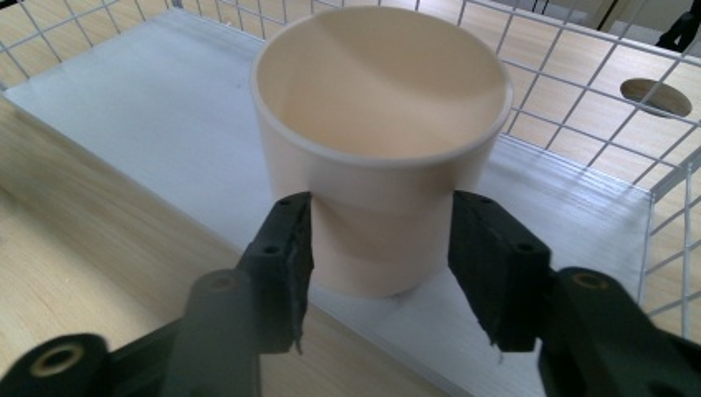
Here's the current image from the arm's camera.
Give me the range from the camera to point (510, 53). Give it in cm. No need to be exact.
About 32 centimeters.
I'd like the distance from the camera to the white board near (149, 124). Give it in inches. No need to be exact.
About 9 inches.
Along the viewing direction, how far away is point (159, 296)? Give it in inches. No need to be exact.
About 7 inches.
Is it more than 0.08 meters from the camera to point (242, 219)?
Yes.
